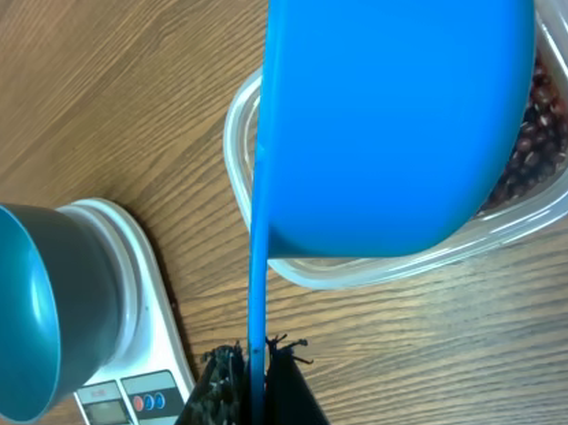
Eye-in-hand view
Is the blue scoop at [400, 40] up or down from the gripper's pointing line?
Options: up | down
up
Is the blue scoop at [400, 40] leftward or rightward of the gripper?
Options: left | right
right
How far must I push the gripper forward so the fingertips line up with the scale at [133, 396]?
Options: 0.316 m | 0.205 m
0.205 m
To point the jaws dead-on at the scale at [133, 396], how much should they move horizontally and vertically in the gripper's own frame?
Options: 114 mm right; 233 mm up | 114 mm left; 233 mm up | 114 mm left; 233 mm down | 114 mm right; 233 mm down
114 mm left; 233 mm down
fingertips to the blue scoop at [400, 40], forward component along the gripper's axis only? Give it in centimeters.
0.9 cm
